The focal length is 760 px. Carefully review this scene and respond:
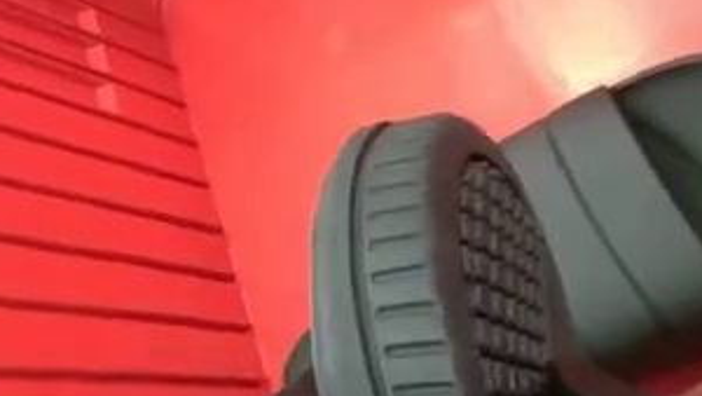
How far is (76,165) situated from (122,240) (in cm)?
4.7

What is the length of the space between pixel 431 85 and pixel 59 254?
18.7cm

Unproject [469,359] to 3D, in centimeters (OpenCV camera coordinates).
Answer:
(1.3, 1.8, 8.4)

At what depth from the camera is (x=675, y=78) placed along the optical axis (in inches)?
9.89

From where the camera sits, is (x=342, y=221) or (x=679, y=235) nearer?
(x=342, y=221)

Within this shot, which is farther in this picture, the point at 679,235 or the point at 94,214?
the point at 94,214

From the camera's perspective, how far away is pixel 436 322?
8.5 cm

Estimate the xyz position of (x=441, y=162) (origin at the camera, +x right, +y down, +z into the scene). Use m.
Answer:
(0.012, -0.004, 0.100)

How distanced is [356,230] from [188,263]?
318 millimetres

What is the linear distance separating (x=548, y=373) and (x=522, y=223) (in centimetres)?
2.8

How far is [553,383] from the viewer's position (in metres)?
0.097

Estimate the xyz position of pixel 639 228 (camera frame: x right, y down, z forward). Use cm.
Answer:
(8.6, 0.9, 22.1)

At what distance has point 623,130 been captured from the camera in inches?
9.18

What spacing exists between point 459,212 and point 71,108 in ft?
1.187

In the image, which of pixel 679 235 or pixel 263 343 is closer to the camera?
pixel 679 235

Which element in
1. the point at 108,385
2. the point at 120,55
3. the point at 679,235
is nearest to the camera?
the point at 679,235

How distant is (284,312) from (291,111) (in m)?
0.112

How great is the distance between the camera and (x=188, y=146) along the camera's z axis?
466 mm

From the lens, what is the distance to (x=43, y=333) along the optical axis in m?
0.313

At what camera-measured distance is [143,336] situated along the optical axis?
1.141 ft

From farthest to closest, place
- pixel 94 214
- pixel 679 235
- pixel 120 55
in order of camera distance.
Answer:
pixel 120 55, pixel 94 214, pixel 679 235

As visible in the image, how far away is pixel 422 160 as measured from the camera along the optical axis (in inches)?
3.86

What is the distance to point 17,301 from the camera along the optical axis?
31.7 cm
